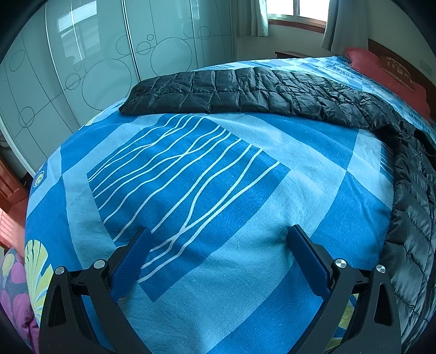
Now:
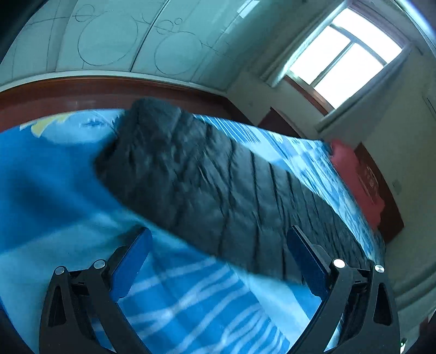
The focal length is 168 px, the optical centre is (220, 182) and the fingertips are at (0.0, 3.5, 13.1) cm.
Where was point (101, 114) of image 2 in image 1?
[120, 101]
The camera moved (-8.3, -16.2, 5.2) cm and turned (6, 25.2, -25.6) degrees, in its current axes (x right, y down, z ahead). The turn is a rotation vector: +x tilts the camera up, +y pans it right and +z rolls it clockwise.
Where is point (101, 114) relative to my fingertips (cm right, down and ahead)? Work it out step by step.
In image 1: (120, 101)
Lens distortion: too large to triangulate
Estimated depth ≈ 14.3 cm
Right of the camera ≈ -13.5 cm
Down from the camera ≈ -7.7 cm
From the fingertips = (right, down, depth) − fingertips = (-13.5, -7.7, 14.3) − (0.0, 3.5, 13.1) = (-13.5, -11.2, 1.2) cm
Between the fingers? no
